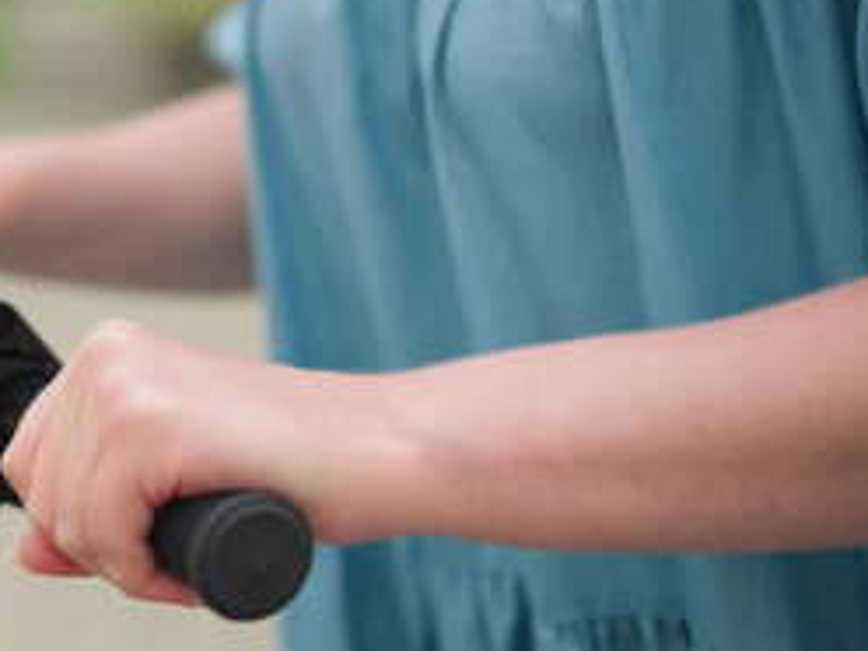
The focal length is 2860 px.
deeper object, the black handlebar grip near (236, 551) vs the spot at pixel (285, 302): spot at pixel (285, 302)
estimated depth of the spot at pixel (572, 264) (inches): 36.9
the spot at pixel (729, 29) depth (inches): 35.0
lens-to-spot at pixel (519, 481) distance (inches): 31.2
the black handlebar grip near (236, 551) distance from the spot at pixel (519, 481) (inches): 3.6
